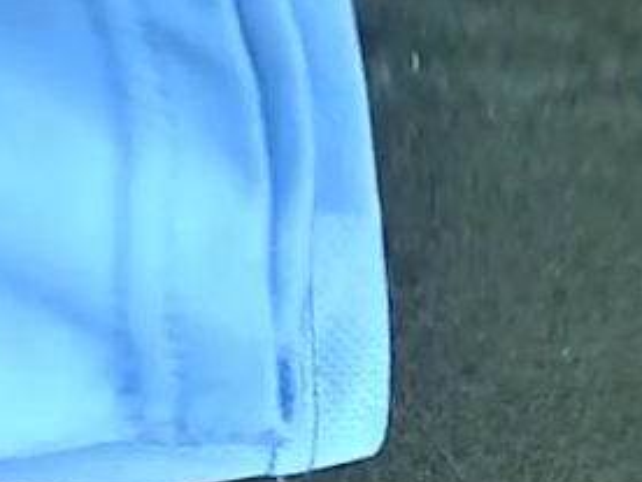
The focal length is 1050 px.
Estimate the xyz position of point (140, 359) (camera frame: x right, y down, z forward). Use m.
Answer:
(-0.024, 0.015, 0.137)

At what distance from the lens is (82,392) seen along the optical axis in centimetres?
13.8

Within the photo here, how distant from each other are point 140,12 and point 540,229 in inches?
2.54

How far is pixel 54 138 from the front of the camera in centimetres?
13.1

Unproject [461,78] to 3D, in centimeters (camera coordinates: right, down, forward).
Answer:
(2.0, -2.2, 15.0)

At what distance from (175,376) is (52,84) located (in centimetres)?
3.9

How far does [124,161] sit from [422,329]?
2.17 inches

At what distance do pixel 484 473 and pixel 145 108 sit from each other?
8.2 cm

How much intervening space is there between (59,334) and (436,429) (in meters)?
0.06

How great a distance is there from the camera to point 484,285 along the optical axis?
0.16 m

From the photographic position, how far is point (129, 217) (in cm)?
13.3

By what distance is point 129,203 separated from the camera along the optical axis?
0.436ft

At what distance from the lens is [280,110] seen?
0.13m

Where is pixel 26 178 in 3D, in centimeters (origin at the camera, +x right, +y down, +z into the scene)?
(-3.6, -0.8, 13.1)

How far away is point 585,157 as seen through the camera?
15.2 cm

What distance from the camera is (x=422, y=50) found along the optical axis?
149 mm

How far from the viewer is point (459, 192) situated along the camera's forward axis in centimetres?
15.5
